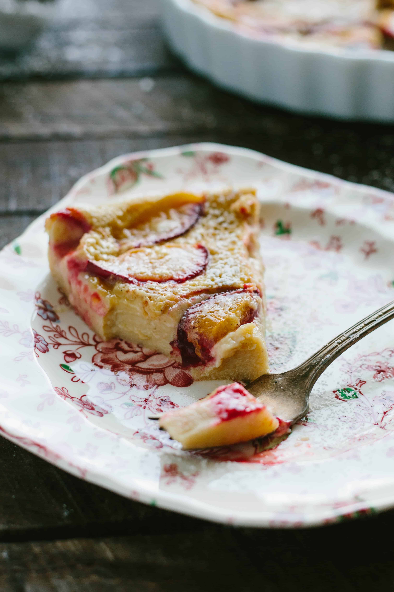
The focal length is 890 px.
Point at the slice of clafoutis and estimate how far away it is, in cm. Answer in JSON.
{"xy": [170, 277], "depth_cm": 34.8}
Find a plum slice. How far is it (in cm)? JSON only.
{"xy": [153, 264], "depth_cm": 35.4}
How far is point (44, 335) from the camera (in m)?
0.35
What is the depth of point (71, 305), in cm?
36.8
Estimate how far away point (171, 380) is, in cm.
33.7
